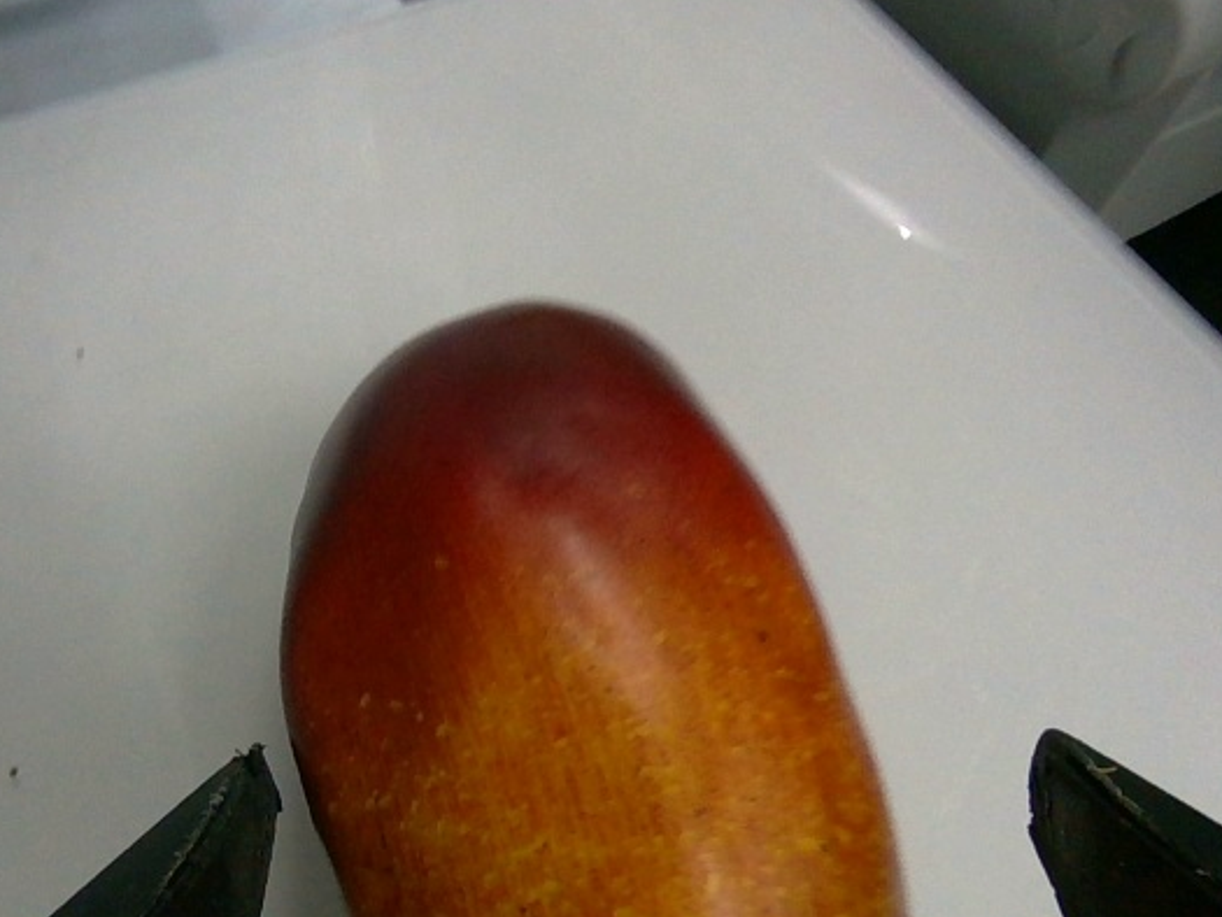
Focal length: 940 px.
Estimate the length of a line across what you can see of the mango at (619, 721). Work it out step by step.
Real size ≈ 5.3 cm
Edge pixels: (313, 811), (833, 660)
Size in pixels = sqrt((833 - 313)^2 + (811 - 660)^2) = 541 px
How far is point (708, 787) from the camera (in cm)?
7.9
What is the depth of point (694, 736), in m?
0.081
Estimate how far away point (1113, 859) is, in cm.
8.5
